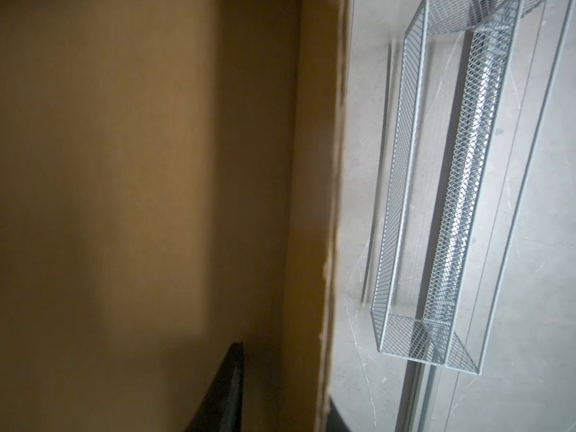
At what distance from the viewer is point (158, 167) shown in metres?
0.09

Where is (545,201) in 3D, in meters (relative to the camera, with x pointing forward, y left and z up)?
(0.410, -0.395, 0.022)

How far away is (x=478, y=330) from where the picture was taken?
0.47 m

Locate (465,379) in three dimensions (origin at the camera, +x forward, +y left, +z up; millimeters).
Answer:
(496, -338, -294)

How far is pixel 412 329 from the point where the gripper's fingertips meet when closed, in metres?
0.41

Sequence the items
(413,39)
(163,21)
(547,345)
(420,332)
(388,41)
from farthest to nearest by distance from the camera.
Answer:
(547,345) → (420,332) → (388,41) → (413,39) → (163,21)

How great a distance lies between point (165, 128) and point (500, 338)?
617mm

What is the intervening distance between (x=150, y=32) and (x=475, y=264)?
0.53 meters

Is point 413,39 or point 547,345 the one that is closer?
point 413,39

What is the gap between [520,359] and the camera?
0.47 metres

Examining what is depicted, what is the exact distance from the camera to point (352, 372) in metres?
0.52

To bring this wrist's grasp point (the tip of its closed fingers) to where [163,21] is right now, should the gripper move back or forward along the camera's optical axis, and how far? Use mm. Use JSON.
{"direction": "back", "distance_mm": 17}

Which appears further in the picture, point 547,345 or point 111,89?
point 547,345

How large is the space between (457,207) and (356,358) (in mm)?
333

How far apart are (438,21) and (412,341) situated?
0.44 metres

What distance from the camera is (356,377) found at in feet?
1.72

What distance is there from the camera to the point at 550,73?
1.223ft

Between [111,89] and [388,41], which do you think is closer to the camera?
[111,89]

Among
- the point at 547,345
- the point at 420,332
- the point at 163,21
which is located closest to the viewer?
the point at 163,21

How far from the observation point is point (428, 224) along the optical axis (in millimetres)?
440

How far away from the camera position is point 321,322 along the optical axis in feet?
0.22

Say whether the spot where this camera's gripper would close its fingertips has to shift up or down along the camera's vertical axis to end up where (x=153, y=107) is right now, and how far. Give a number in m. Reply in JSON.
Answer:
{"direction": "up", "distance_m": 0.086}

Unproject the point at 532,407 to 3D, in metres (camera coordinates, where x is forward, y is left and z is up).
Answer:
(0.492, -0.452, -0.333)

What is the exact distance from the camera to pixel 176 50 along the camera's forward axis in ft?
0.26

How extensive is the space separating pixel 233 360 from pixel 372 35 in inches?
18.00

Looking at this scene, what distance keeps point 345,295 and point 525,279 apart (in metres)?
0.29

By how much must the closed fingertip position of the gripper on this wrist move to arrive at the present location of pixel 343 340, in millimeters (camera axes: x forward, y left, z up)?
(414, -121, -188)
